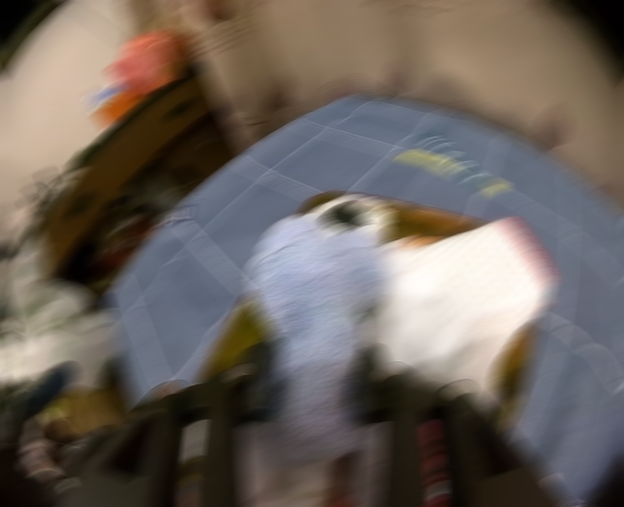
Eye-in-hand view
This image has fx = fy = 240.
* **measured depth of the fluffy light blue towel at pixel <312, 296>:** 9.2 centimeters
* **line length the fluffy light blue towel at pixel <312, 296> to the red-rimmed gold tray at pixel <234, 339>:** 8.1 centimeters
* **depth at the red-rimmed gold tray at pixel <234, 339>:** 14.5 centimeters
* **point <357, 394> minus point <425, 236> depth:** -8.7 centimeters
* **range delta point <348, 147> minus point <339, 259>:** 20.5 centimeters
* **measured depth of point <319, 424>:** 7.3 centimeters
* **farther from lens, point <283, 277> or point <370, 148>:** point <370, 148>
